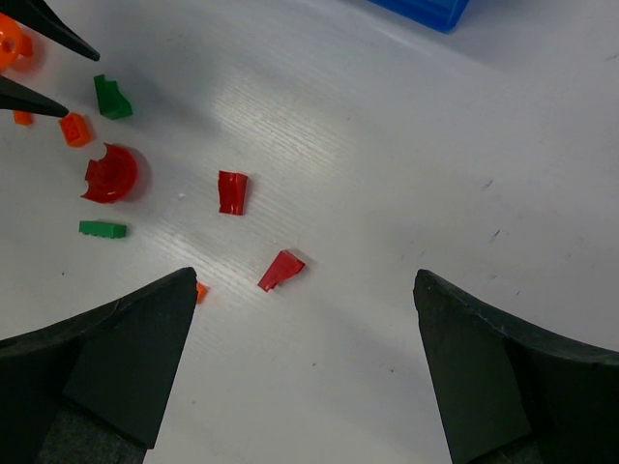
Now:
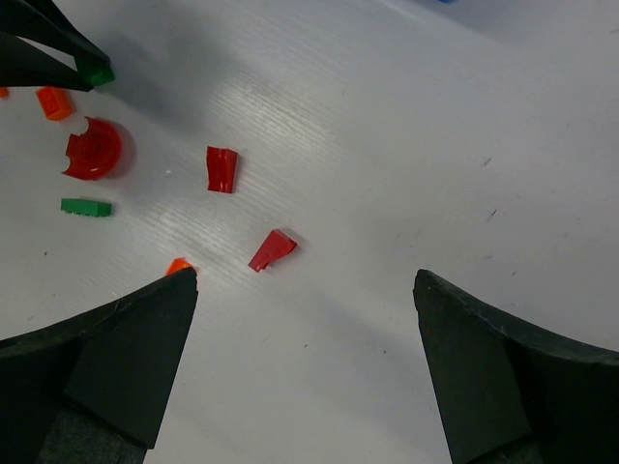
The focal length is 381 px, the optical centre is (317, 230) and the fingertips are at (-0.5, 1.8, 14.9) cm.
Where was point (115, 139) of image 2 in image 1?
[132, 164]
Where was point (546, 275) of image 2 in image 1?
[551, 295]
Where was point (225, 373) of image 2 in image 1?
[235, 391]
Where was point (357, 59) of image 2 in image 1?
[361, 87]
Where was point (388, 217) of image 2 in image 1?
[393, 238]
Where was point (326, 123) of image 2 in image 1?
[332, 147]
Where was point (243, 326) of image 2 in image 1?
[252, 344]
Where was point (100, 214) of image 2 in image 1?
[115, 235]
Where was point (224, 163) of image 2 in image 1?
[234, 186]
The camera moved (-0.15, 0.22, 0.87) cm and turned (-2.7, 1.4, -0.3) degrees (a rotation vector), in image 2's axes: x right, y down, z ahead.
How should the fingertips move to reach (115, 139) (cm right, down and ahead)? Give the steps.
Match in image 1: (132, 164)
Lens distortion: small
Without the rotation = (132, 164) rotated by (2.7, -1.4, 0.3) degrees = (119, 143)
Disparity in x = 119 - 115 = 4 px, too small to triangulate
Depth by eye ~ 29.0 cm
Right of the camera = (x - centre x) * depth / focal length = (115 - 317) * 29.0 / 381 = -15.4 cm
Down from the camera = (y - centre y) * depth / focal length = (139 - 230) * 29.0 / 381 = -6.9 cm
Offset = (right, down, depth) - fingertips = (-15.4, -6.9, 29.0) - (-0.5, 1.8, 14.9) = (-14.9, -8.7, 14.1) cm
Is that point where the fingertips would close? no
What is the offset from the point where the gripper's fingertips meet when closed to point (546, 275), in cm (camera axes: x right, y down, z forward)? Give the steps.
Match in image 1: (551, 295)
Lens distortion: small
Without the rotation = (551, 295) rotated by (2.7, -1.4, 0.3) degrees = (537, 277)
Disparity in x = 537 - 546 = -9 px, too small to triangulate
Depth by eye ~ 25.9 cm
Right of the camera ~ 15.8 cm
Down from the camera ~ 3.2 cm
Offset = (right, down, depth) - fingertips = (15.8, 3.2, 25.9) - (-0.5, 1.8, 14.9) = (16.3, 1.4, 11.0) cm
Is that point where the fingertips would close? no
